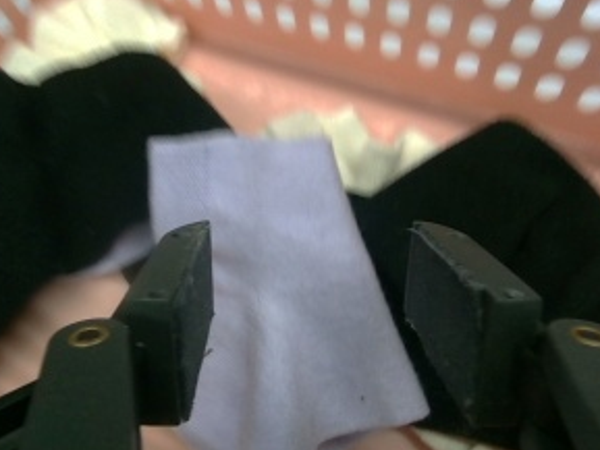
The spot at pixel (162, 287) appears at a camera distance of 8 centimeters.
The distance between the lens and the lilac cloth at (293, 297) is 13 centimeters.
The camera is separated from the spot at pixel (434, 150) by 17 centimeters.
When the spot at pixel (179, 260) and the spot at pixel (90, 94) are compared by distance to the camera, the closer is the spot at pixel (179, 260).
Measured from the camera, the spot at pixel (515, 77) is 17 centimeters away.
